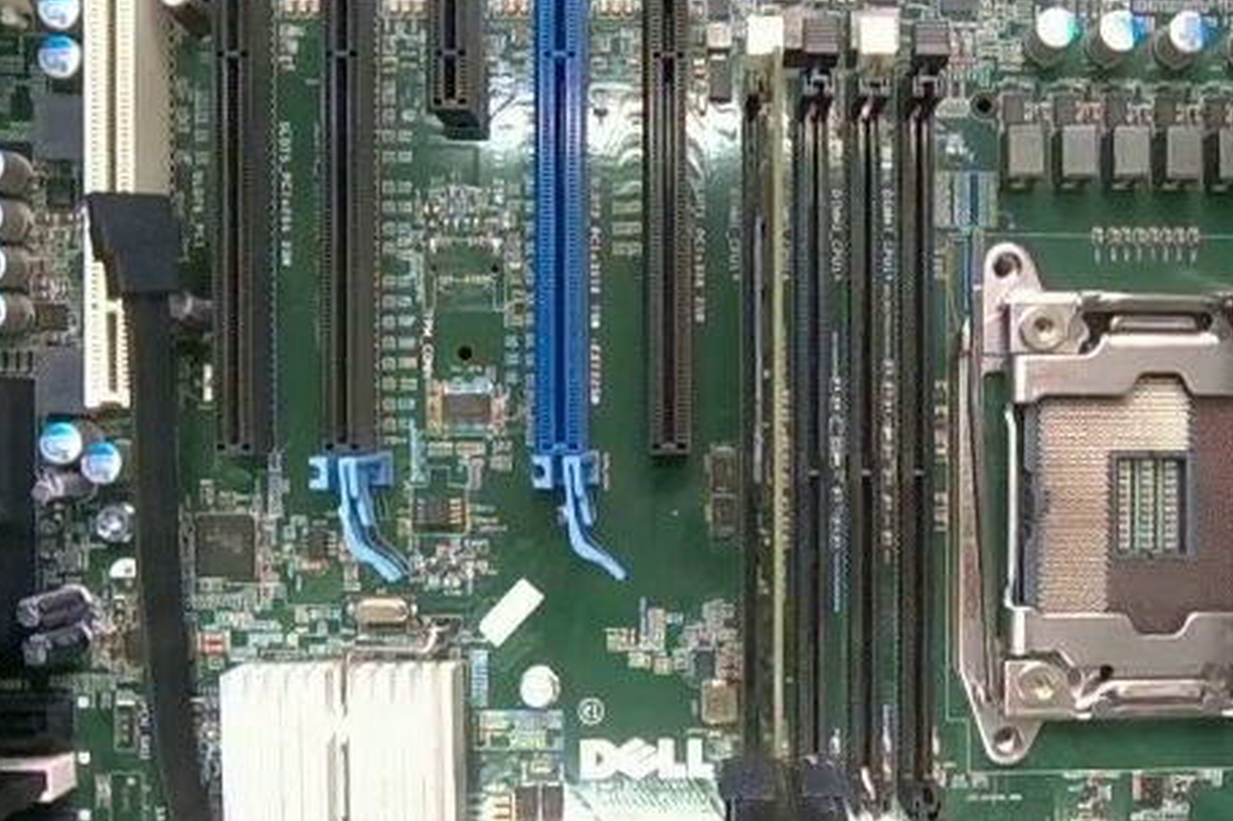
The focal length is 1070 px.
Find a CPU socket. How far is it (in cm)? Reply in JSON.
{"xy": [1144, 510], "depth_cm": 21.1}
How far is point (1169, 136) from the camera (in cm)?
20.7
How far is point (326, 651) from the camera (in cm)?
20.9
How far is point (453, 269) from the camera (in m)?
0.209
